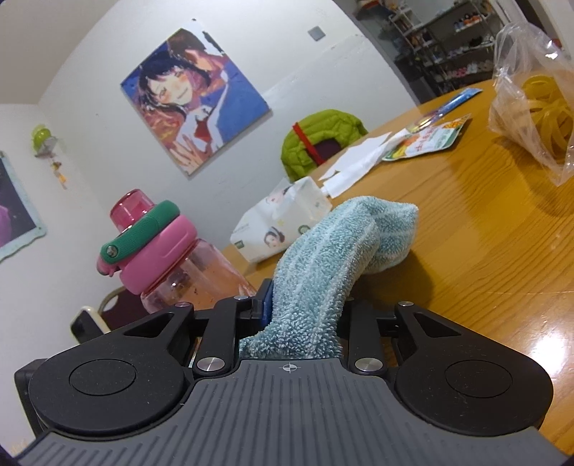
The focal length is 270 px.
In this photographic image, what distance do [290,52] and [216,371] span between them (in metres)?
1.793

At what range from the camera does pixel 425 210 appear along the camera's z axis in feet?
0.844

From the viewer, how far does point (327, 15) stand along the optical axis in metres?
1.364

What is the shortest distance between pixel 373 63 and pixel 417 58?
2.142 metres

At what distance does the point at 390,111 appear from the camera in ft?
5.156

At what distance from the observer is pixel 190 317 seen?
0.082 meters

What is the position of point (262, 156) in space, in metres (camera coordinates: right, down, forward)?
(-0.194, -0.436, 1.638)

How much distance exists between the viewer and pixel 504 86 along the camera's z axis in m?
0.142

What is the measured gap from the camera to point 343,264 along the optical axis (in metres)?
0.101

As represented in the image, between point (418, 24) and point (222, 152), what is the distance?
2.965 meters

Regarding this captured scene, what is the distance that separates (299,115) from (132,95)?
1.174 metres

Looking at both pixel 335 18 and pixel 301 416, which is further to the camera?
pixel 335 18

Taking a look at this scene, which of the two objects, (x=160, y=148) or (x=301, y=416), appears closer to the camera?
(x=301, y=416)

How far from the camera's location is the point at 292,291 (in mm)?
95

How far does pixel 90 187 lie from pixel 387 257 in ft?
7.243

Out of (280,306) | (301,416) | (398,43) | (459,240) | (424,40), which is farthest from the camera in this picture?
(398,43)

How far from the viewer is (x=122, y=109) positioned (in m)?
1.463

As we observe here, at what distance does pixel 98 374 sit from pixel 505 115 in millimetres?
321

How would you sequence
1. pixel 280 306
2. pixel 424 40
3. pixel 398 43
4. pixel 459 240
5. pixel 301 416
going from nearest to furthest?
pixel 301 416
pixel 280 306
pixel 459 240
pixel 424 40
pixel 398 43

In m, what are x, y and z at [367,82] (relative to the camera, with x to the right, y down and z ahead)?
(0.481, -0.936, 1.514)

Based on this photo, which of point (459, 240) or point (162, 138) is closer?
point (459, 240)

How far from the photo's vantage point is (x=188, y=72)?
4.708 feet

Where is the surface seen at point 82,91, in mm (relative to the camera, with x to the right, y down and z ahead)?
(-1623, -1032, 1368)
